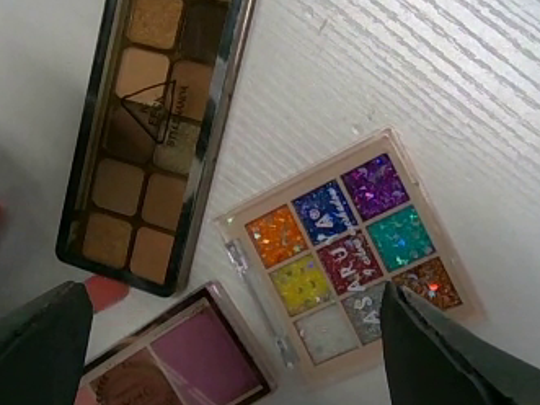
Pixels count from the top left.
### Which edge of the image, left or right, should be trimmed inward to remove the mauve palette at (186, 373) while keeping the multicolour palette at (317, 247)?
left

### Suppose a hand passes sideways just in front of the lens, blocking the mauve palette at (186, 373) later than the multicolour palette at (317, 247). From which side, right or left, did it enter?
right

